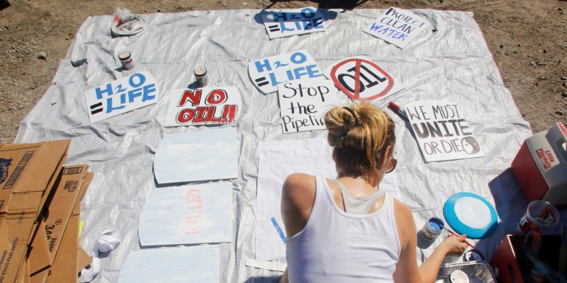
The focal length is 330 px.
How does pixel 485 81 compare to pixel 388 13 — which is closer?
pixel 485 81

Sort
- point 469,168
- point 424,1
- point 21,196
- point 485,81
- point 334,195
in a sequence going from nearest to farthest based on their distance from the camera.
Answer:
point 334,195 → point 21,196 → point 469,168 → point 485,81 → point 424,1

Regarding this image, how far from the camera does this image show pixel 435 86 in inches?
95.1

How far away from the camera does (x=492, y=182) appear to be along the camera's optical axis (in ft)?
6.39

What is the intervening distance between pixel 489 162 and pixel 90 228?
236cm

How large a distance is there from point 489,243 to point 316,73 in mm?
1539

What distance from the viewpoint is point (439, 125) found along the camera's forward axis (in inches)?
85.7

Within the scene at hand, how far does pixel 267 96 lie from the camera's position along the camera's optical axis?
2.41 metres

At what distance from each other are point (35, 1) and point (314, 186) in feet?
14.9

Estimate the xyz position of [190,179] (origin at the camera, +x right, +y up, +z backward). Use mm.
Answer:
(-560, -230, -2020)

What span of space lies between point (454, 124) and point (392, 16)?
4.05 ft

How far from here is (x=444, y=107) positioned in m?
2.28

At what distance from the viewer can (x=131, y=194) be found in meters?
1.99

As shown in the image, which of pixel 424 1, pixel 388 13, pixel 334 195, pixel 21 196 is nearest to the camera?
pixel 334 195

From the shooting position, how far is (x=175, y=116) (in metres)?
2.32

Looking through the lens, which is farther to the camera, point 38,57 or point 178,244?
point 38,57

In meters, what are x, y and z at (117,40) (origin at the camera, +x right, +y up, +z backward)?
(-1.43, 0.87, -2.87)

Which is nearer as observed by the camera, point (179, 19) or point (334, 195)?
point (334, 195)

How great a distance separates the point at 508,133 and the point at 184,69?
7.66 feet

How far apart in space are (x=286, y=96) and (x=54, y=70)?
241 centimetres

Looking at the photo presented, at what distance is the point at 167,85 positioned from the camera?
8.29ft

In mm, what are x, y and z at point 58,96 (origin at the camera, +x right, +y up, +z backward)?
(-1682, 334, -2500)

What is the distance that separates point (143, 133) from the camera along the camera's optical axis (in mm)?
2270
